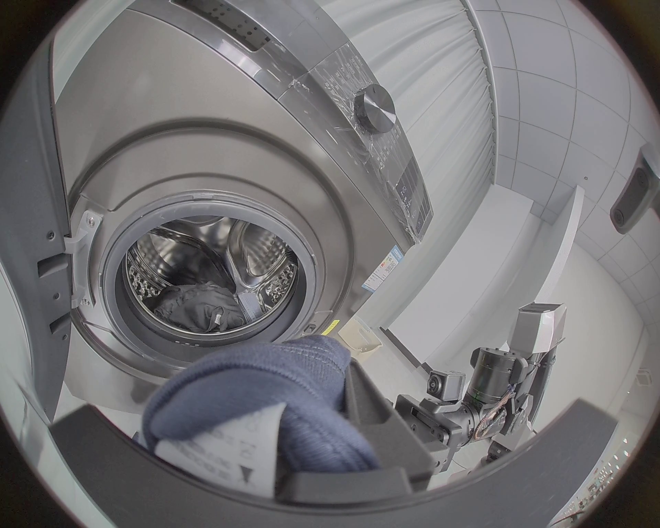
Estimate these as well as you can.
[request] Need depth of point x=388, y=337 from the camera.
[reply] 241 centimeters
[request] Taking depth into account, what's the distance between point x=392, y=155 and point x=388, y=337?
[reply] 262 centimeters
[request] At what distance from the camera does point x=333, y=116 appear?
[reply] 15 centimeters
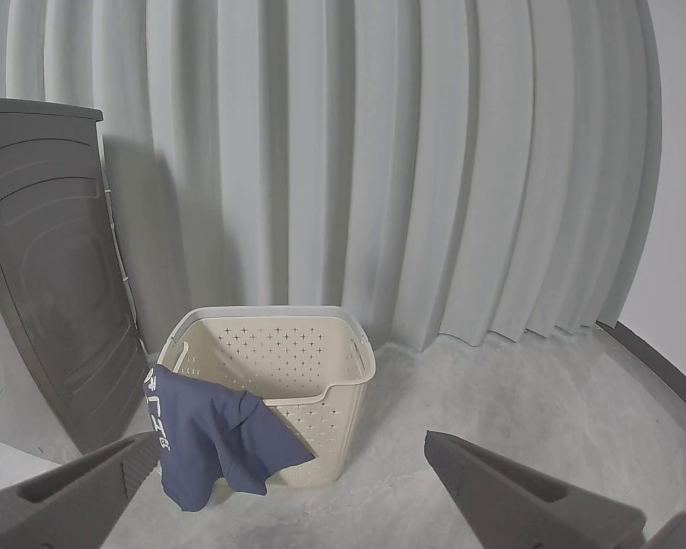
[request] Need depth of the T-shirt seen at x=215, y=436 from the camera.
[reply] 37 centimeters
[request] Taking depth into account, what's the distance between point x=389, y=388 and the T-shirt seen at x=215, y=436?
[reply] 65 centimeters
[request] At what distance from the camera does point x=129, y=182 appear?
[reply] 67 centimeters
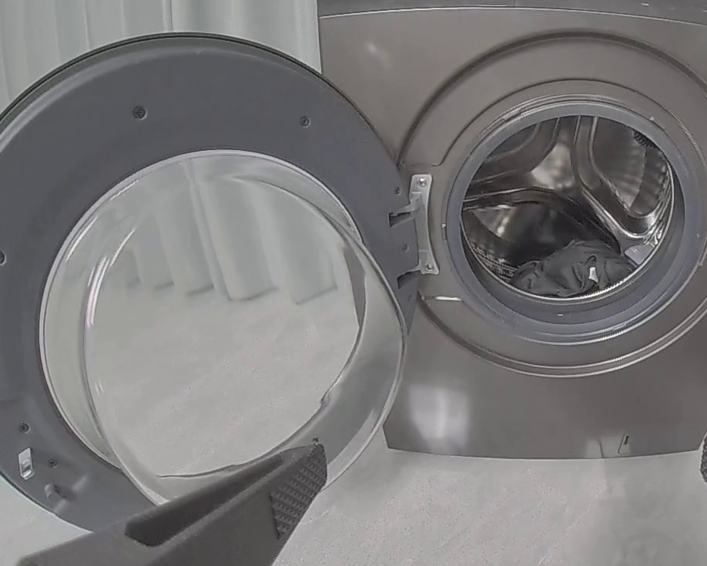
[request] Need depth of the open door seen at x=185, y=272 from the camera.
[reply] 131 centimeters
[request] Taking depth into account, what's the distance between point x=567, y=446 and the open door seen at x=185, y=272?
[reply] 118 centimeters
[request] At what distance from the camera does point x=567, y=446 appear?
[reply] 59 centimeters
